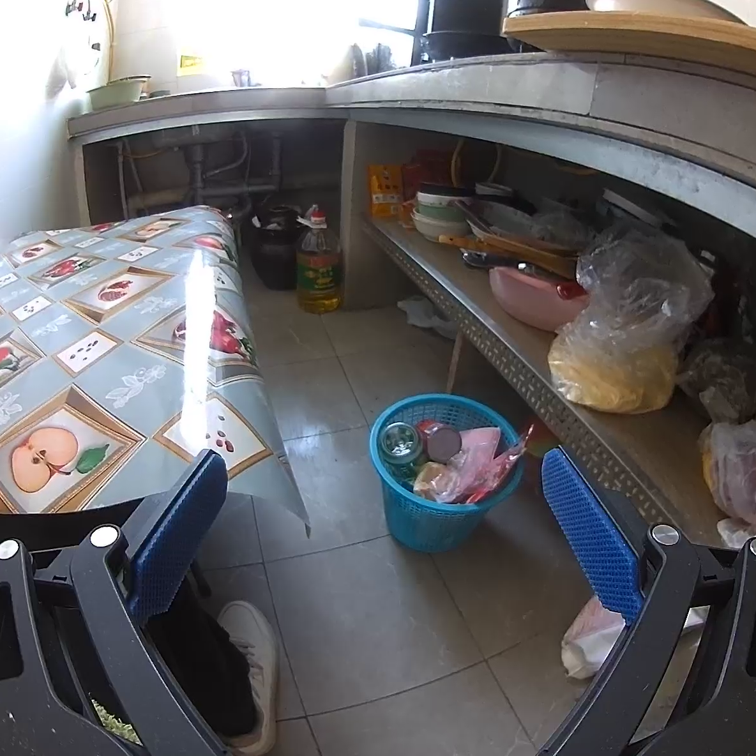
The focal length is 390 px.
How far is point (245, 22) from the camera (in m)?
1.275
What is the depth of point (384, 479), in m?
0.553
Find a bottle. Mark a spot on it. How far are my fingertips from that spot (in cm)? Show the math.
Where the fingertips would meet: at (390, 454), depth ~ 12.9 cm
Bottle: at (320, 264), depth ~ 127.2 cm
Forward = object depth - fingertip depth = 127.2 - 12.9 = 114.3 cm
Right of the fingertips ~ -22.3 cm
Down from the fingertips ~ -30.6 cm
Total distance = sqrt(forward**2 + right**2 + down**2) = sqrt(114.3**2 + (-22.3)**2 + (-30.6)**2) = 120.4 cm
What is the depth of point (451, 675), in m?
0.454
